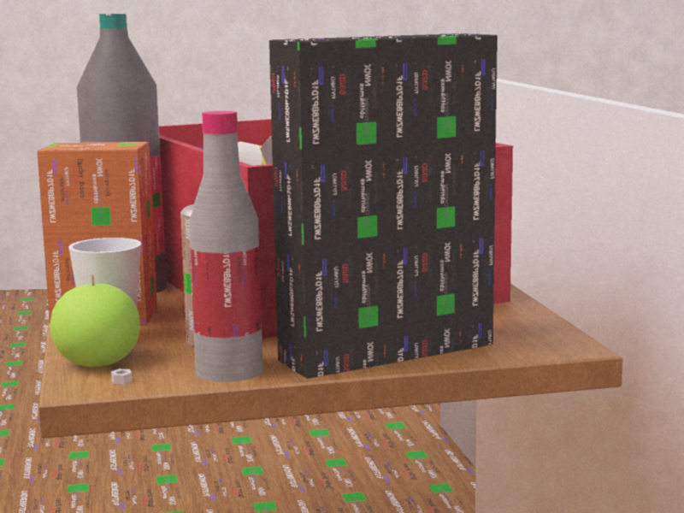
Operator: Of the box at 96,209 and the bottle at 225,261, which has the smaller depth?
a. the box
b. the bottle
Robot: b
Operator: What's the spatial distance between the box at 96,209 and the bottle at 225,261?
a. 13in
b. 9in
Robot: b
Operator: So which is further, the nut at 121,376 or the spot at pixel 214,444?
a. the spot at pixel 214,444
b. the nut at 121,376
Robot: a
